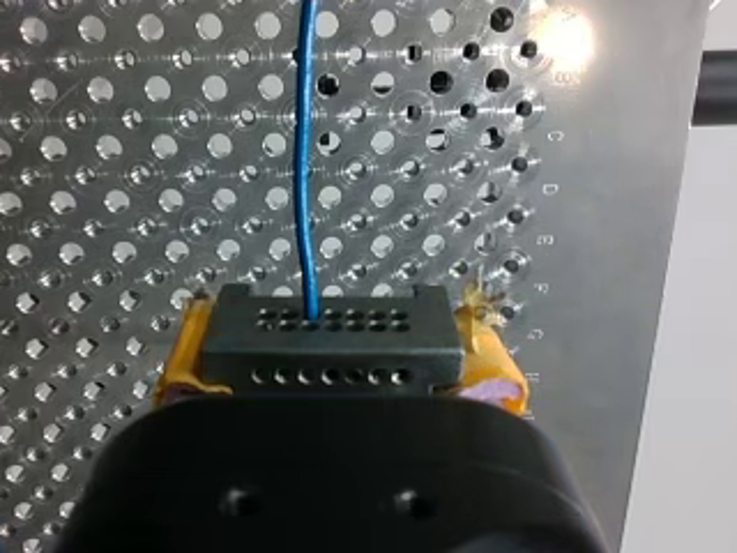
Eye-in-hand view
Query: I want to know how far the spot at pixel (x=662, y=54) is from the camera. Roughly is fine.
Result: about 27 centimeters
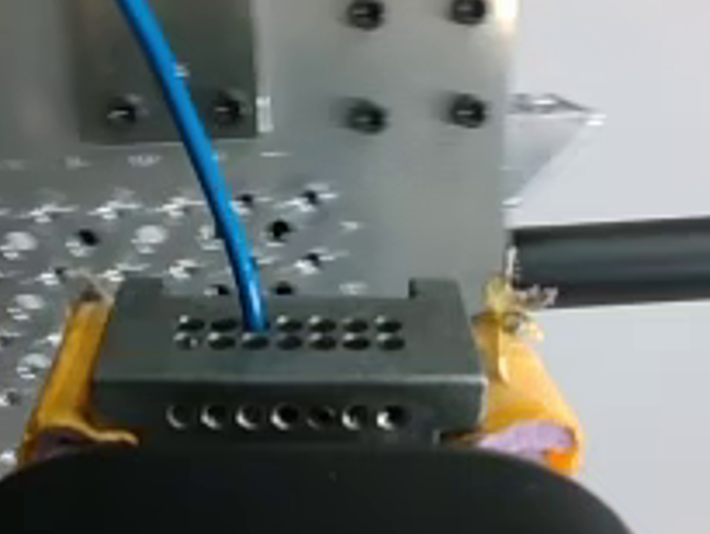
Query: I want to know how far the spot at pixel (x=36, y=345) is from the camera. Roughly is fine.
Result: about 33 centimeters
